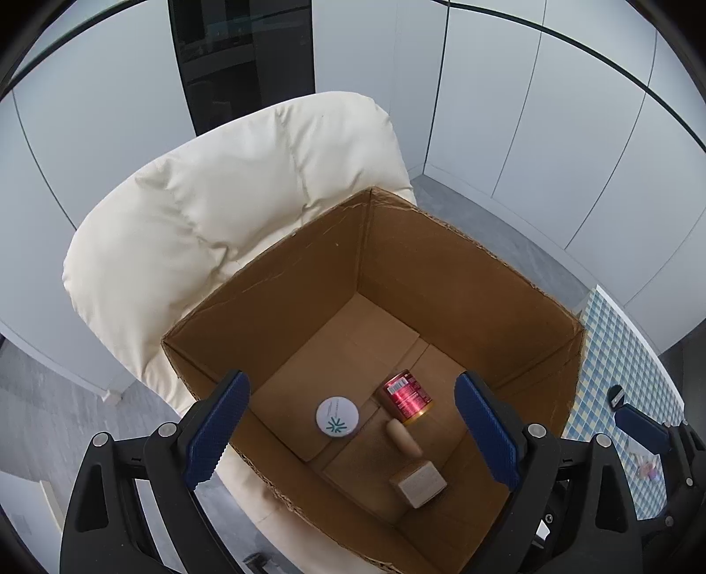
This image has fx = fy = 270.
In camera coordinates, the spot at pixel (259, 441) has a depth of twenty-two centimetres.
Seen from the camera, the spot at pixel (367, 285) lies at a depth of forty-three centimetres.
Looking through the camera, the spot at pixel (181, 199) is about twenty-five centimetres away.
